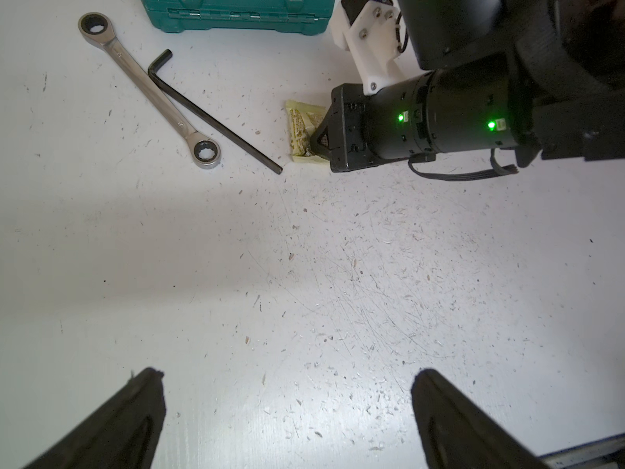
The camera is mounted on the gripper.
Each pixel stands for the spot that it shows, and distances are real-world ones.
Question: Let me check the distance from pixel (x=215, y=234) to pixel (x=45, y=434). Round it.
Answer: Approx. 22 centimeters

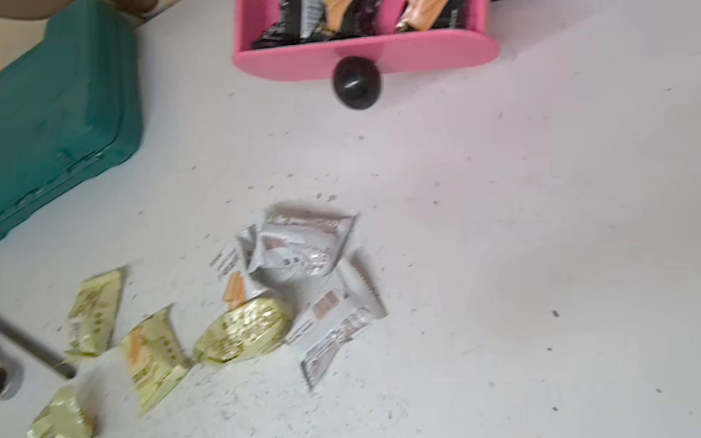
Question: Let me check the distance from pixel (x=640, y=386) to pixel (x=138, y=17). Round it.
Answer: Approx. 66 centimeters

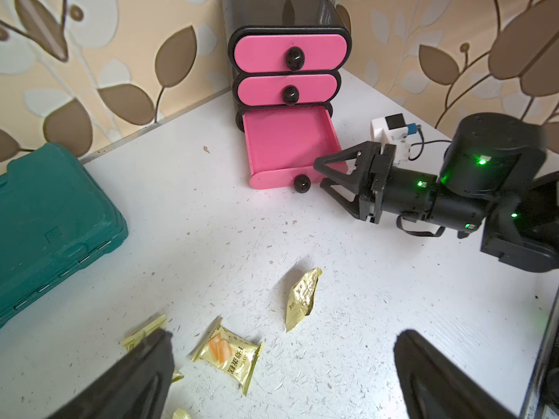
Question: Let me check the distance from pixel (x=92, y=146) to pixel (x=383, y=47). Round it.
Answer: Approx. 70 centimeters

